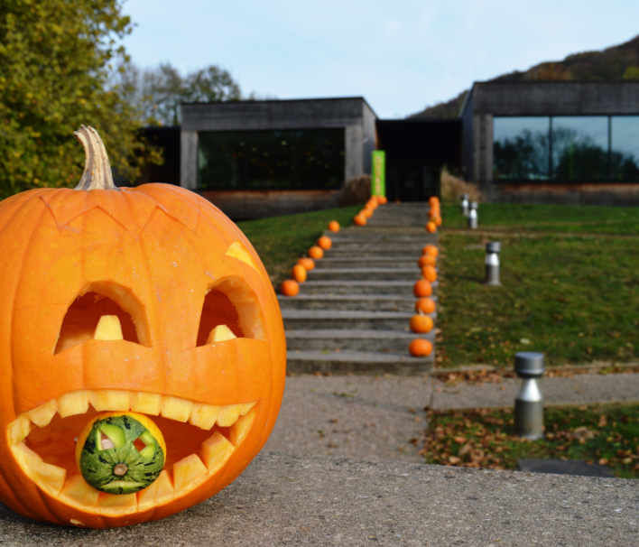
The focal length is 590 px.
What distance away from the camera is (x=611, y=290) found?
9.55 m

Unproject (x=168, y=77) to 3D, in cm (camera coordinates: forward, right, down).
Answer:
(5581, -1440, -1870)

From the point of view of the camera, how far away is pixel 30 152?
10844 mm

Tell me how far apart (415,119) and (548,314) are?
67.6ft

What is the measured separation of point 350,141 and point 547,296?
1694cm

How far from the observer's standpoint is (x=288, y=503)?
2.41 meters

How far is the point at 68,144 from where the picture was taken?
11.7m

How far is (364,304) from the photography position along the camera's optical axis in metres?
9.80

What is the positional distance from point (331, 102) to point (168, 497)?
24.6m

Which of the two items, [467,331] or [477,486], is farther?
[467,331]

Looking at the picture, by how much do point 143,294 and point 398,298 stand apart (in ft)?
26.3

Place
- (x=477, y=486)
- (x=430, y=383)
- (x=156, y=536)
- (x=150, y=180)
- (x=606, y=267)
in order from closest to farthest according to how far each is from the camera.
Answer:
(x=156, y=536) < (x=477, y=486) < (x=430, y=383) < (x=606, y=267) < (x=150, y=180)

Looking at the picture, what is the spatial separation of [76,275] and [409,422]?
4.59 meters

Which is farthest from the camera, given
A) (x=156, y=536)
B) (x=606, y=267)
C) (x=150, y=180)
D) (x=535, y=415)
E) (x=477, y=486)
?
(x=150, y=180)

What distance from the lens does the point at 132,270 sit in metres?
2.03

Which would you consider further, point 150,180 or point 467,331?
point 150,180

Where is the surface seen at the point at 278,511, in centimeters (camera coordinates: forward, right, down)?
(232, -16, 94)

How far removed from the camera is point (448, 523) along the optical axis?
7.33 ft

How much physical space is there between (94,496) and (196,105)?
2606cm

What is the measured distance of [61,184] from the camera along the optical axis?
11.9m

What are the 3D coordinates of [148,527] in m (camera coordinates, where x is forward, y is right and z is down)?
(2.18, -0.64, 0.94)

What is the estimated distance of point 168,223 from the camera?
2234 millimetres
